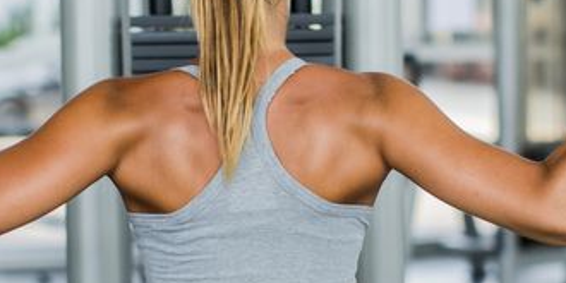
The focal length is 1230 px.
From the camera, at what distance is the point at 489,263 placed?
5.78m

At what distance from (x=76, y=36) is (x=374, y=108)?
99 cm

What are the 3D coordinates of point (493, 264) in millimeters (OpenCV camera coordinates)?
(990, 581, 5792)

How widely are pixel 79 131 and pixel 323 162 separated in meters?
0.23

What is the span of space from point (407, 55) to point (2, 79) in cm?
203

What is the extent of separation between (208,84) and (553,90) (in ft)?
16.6

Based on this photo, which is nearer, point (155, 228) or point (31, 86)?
point (155, 228)

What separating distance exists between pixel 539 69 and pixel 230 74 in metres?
5.08

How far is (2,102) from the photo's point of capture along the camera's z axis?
5.55 meters

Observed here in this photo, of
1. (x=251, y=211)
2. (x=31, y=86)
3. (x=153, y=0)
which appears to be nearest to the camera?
(x=251, y=211)

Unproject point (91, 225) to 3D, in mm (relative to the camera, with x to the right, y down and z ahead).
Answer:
(-319, 140, 2048)

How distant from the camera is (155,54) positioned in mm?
1989

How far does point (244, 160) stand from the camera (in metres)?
1.13

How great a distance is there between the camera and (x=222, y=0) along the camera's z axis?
1164 mm

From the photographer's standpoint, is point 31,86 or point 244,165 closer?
point 244,165

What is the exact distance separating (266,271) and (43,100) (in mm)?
4887

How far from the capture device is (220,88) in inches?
44.3

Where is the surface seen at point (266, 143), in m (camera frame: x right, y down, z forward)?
(-0.02, 0.00, 1.13)

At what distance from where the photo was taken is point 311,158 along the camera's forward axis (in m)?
1.14

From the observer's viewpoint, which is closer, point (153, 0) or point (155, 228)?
point (155, 228)

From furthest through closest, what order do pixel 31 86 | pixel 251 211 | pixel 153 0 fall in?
1. pixel 31 86
2. pixel 153 0
3. pixel 251 211

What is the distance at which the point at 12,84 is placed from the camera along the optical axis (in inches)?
230

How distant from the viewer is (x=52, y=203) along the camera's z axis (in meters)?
1.14
